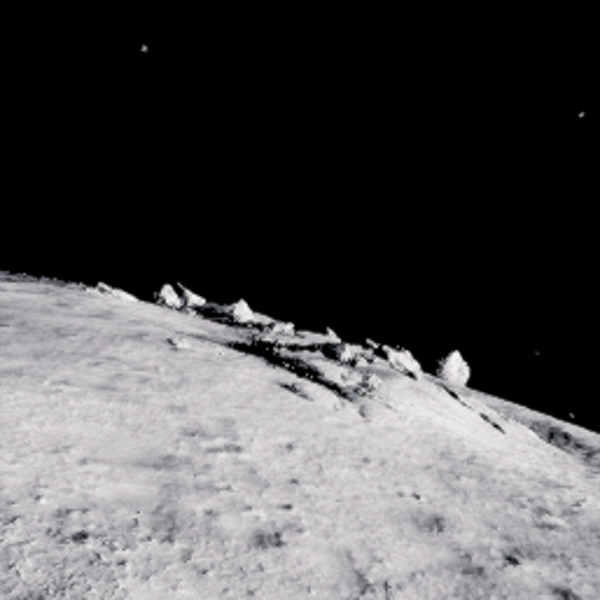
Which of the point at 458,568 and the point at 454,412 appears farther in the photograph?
the point at 454,412

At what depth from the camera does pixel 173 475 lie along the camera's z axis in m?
9.75

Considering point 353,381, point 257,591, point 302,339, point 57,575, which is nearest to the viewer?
point 57,575

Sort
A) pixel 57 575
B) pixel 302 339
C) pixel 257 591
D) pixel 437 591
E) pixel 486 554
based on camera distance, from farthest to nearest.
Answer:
pixel 302 339 > pixel 486 554 > pixel 437 591 > pixel 257 591 > pixel 57 575

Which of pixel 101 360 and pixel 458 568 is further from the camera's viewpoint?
pixel 101 360

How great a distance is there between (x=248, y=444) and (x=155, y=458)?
239cm

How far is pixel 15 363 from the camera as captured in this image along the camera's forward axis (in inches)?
473

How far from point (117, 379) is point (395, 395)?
9.23 metres

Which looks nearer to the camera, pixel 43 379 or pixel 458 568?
pixel 458 568

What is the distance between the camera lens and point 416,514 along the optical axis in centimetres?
1193

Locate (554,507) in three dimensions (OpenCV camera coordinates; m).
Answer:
(4.62, 3.87, 16.03)

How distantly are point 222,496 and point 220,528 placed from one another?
1.03 m

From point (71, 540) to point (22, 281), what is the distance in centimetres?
1723

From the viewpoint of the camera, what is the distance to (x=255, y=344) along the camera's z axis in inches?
1006

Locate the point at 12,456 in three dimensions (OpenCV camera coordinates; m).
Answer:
(-3.34, 1.82, 8.40)

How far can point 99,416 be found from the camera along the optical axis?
35.7ft

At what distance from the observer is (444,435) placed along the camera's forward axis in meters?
17.8

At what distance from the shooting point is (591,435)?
134ft

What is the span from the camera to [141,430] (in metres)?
11.0

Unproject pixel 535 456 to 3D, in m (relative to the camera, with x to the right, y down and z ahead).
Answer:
(6.24, 4.22, 23.13)

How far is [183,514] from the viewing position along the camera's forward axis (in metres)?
8.62

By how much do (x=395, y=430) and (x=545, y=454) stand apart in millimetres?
9981

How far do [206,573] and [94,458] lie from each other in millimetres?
2536
